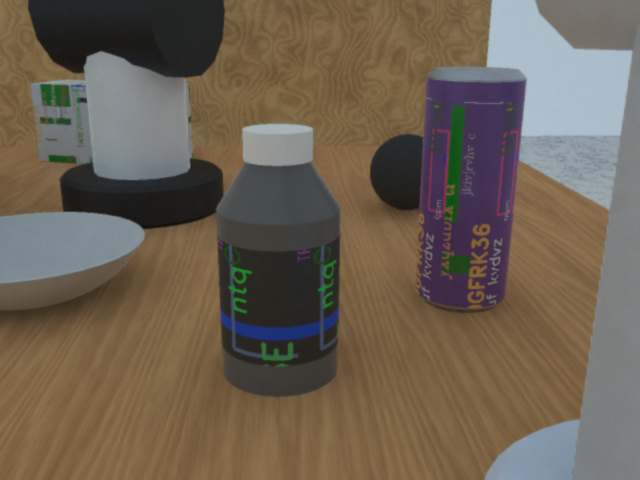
Please report the distance between the lens and the ball @ 398,171. (in millimeters) Tell me briefly.
Answer: Approximately 559 millimetres.
Tell me if the can @ 468,185 is beyond 800 millimetres from the camera. True or false?
Answer: false
Identify the one closer to the camera: the surface at 245,259 or the surface at 528,149. Answer in a sentence.
Answer: The surface at 245,259 is the nearer one.
If I'm looking through this camera, how far away is the bottle @ 279,267, in millimeters? Tell me briefly.
Answer: Around 275 millimetres.
